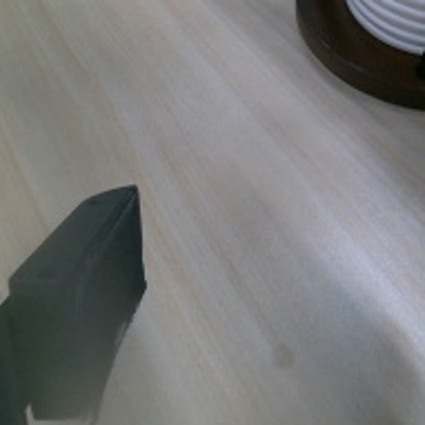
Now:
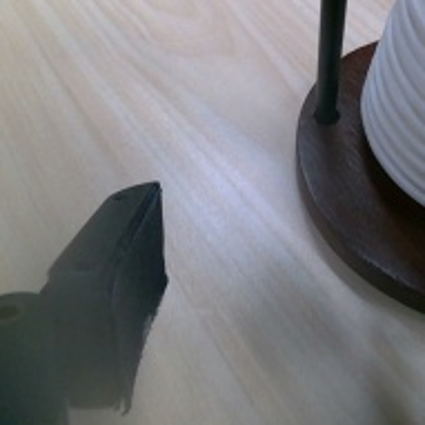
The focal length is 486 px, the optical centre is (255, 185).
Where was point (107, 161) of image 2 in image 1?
[168, 9]
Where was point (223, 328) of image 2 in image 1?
[263, 111]
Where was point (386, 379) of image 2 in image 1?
[383, 138]
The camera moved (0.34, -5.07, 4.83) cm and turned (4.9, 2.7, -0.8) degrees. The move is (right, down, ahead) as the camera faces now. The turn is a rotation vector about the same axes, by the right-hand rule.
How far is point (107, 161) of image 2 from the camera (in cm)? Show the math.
Match in image 1: (168, 9)
Lens distortion: small
Without the rotation = (168, 9) rotated by (-4.9, -2.7, 0.8) degrees = (149, 52)
Shift in y = 52 - 161 = -109 px
Pixels from centre = 52 - 185 = -133 px
Depth = (focal length * move down - pixels from centre * move ahead) / shift = (486 * (-5.07) - (-133) * 4.83) / (-109) = (-2464.02 - (-642.39)) / (-109) = -1821.63 / (-109) = 16.7 cm
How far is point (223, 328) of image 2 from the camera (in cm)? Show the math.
Match in image 1: (263, 111)
Lens distortion: small
Without the rotation = (263, 111) rotated by (-4.9, -2.7, 0.8) degrees = (241, 153)
Shift in y = 153 - 328 = -175 px
Pixels from centre = 153 - 185 = -32 px
Depth = (focal length * move down - pixels from centre * move ahead) / shift = (486 * (-5.07) - (-32) * 4.83) / (-175) = (-2464.02 - (-154.56)) / (-175) = -2309.46 / (-175) = 13.2 cm
